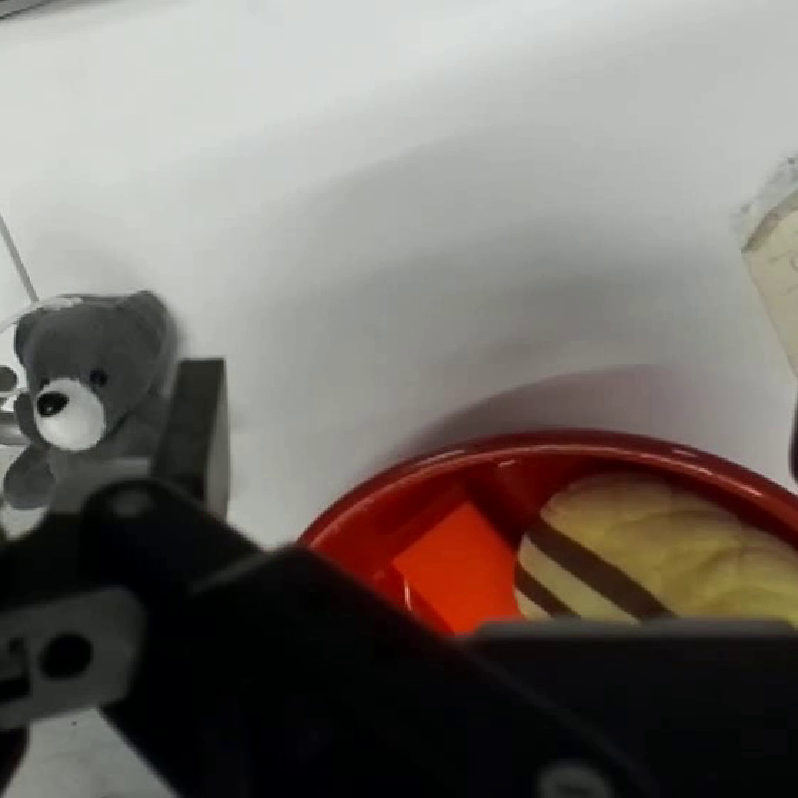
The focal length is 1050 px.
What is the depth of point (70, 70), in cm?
27.4
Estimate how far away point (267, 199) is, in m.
0.278
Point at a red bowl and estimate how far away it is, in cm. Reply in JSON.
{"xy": [383, 510], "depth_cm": 25.9}
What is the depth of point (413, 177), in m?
0.270
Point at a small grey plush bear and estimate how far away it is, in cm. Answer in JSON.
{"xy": [66, 400], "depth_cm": 26.2}
